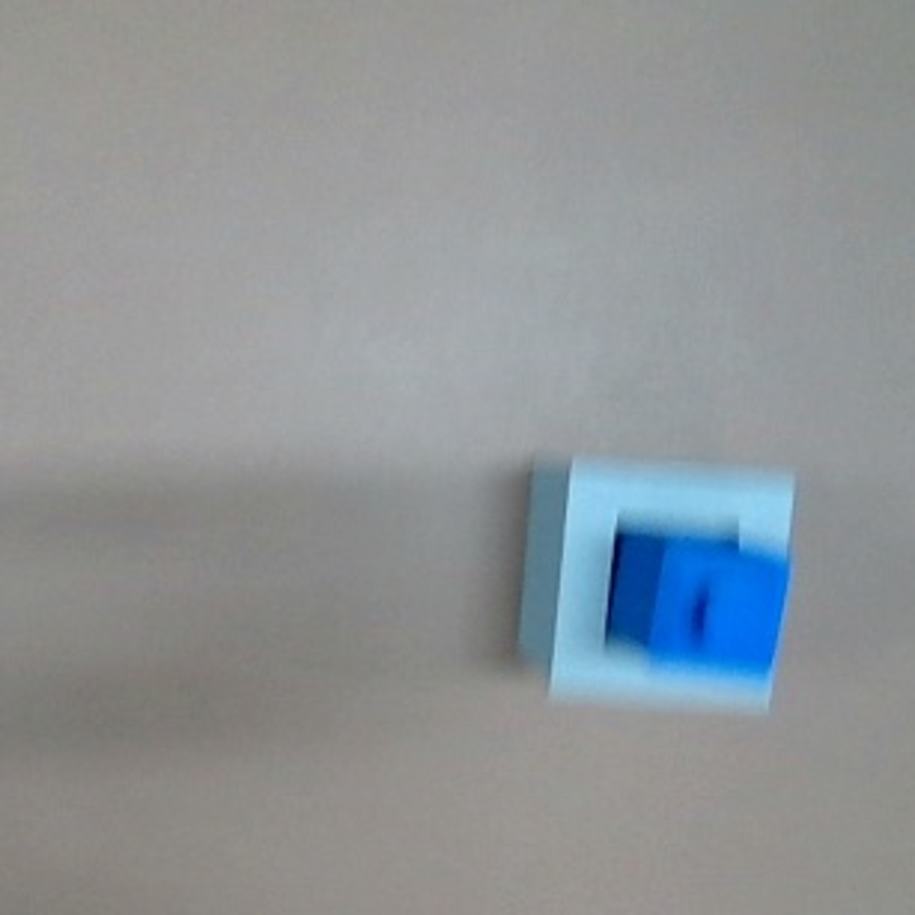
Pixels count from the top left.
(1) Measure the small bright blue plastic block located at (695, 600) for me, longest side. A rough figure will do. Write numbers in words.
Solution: Six centimetres
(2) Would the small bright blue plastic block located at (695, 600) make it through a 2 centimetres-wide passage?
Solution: No
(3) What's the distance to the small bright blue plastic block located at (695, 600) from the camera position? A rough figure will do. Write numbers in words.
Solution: Forty-one centimetres
